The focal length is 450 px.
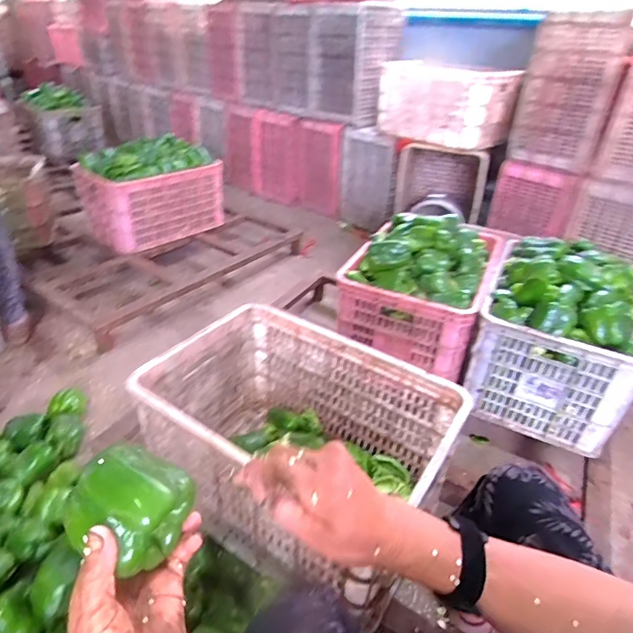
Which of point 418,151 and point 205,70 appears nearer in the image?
point 418,151

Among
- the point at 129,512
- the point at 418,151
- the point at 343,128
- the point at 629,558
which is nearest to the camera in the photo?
the point at 129,512

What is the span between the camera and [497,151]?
4.376ft

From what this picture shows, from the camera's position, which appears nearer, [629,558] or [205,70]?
[629,558]

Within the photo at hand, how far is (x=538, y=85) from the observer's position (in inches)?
44.44

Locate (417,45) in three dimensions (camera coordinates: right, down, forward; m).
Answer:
(0.323, -0.861, 1.421)

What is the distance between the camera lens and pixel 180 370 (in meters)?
0.862

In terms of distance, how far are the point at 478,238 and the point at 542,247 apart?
0.160 meters

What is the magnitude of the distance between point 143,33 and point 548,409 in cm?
250.6

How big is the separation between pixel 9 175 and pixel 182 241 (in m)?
0.707

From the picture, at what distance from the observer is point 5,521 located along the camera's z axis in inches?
34.05

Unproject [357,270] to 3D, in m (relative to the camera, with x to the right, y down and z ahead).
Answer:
(0.100, -0.112, 1.085)

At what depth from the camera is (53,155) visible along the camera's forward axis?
2.324 m

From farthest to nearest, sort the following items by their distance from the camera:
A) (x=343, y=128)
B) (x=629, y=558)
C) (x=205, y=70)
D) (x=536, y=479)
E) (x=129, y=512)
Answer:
(x=205, y=70) > (x=343, y=128) > (x=629, y=558) > (x=536, y=479) > (x=129, y=512)

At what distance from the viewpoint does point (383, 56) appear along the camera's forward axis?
1.515m

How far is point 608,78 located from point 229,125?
1.570 m

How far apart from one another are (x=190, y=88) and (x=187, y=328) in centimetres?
125.1

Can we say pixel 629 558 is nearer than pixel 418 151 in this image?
Yes

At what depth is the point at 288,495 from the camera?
338 mm

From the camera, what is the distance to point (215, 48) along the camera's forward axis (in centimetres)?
192.6

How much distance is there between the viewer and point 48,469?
1.005 m

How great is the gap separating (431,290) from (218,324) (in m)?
0.468

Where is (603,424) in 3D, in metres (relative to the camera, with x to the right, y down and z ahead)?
(0.584, 0.219, 0.908)
